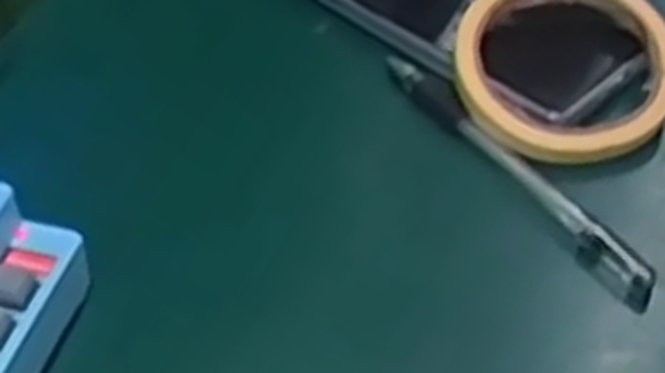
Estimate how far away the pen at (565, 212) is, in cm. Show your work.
Edge pixels: (389, 56), (649, 301)
Physical size across the view ≈ 14.3 cm
Size in pixels = √((649 - 389)² + (301 - 56)²) = 357 px
Focal length ≈ 1260 px
Depth = focal length · physical size / size in pixels = 1260 · 14.3 / 357 = 50.5 cm
